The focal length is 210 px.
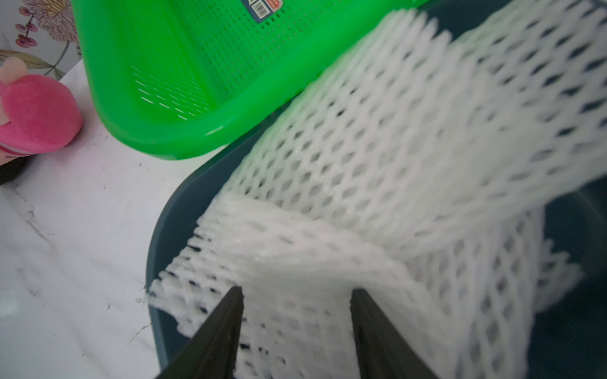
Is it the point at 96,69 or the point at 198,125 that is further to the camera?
the point at 96,69

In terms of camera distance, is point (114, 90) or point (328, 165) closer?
point (328, 165)

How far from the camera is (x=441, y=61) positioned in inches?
3.28

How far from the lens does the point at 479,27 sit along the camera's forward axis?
9.0 cm

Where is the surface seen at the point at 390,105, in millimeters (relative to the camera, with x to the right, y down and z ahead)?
(38, -29, 86)

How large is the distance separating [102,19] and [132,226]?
0.160 metres

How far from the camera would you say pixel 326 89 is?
0.302 feet

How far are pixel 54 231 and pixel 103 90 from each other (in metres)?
0.230

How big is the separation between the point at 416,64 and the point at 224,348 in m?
0.123

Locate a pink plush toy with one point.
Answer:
[36,114]

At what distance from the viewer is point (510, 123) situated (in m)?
0.077

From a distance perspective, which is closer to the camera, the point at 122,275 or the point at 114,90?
the point at 114,90

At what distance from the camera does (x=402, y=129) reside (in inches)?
3.34

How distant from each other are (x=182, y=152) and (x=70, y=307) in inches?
9.17

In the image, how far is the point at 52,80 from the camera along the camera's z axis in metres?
0.243

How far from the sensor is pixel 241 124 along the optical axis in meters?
0.088

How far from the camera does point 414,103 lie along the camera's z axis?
84 millimetres

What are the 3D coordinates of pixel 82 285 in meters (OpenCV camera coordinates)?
(-0.206, 0.093, 0.204)
